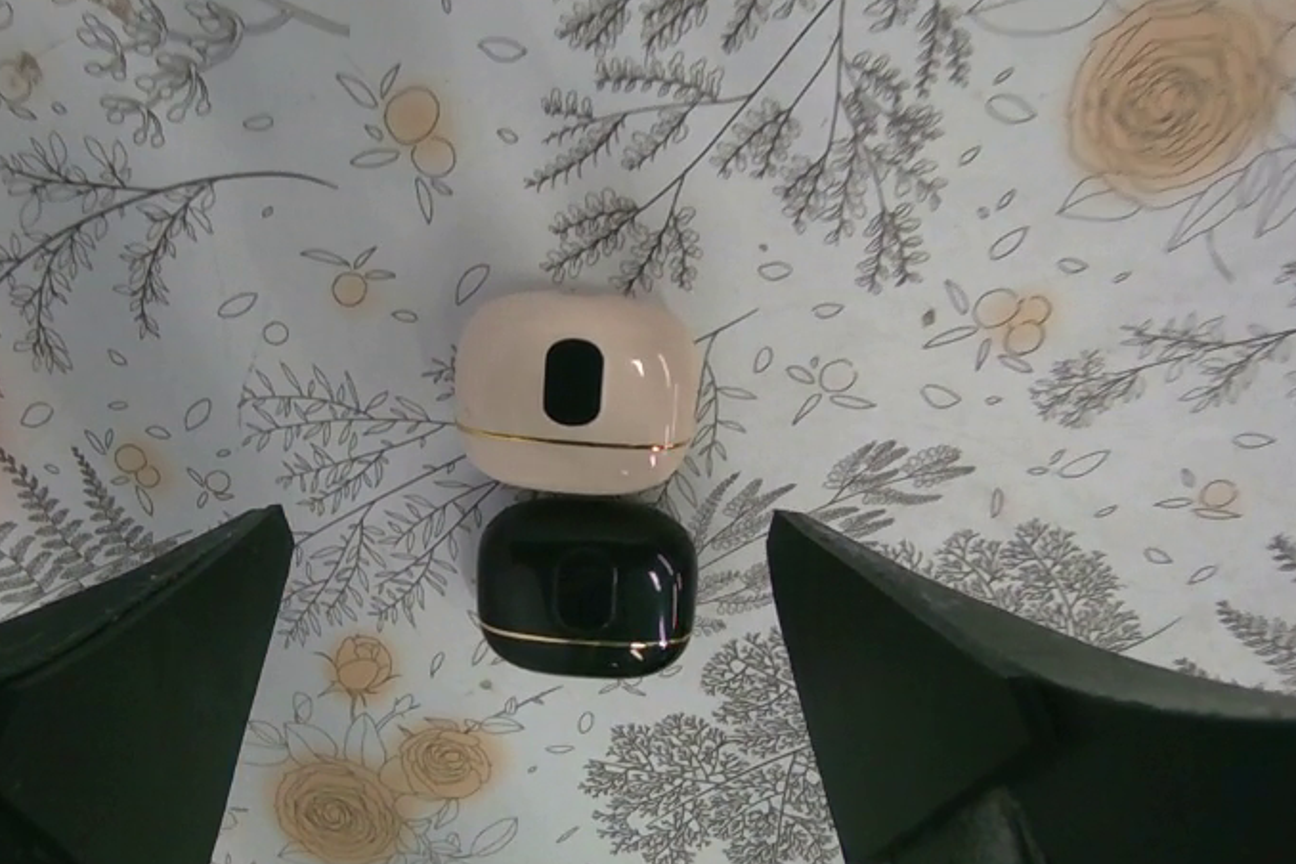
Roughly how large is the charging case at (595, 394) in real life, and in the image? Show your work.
True size ≈ 5.2 cm
Opposite edges: (455, 385), (694, 401)
Size in the image = √((694 - 455)² + (401 - 385)²) = 240 px
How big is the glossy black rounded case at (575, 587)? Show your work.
True size ≈ 5.1 cm
Opposite edges: (478, 587), (694, 587)
Size in the image = 694 - 478 = 216 px
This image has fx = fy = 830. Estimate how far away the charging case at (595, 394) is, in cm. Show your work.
Depth = focal length · true size / size in the image = 830 · 5.2 / 240 = 18.0 cm
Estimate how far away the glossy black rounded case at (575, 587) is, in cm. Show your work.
Depth = focal length · true size / size in the image = 830 · 5.1 / 216 = 19.6 cm
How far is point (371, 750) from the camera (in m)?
0.241
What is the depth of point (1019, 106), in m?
0.169
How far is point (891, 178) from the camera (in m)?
0.176
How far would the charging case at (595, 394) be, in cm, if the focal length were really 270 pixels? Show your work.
Depth = focal length · true size / size in the image = 270 · 5.2 / 240 = 5.8 cm
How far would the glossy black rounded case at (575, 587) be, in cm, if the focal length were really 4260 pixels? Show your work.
Depth = focal length · true size / size in the image = 4260 · 5.1 / 216 = 100.6 cm
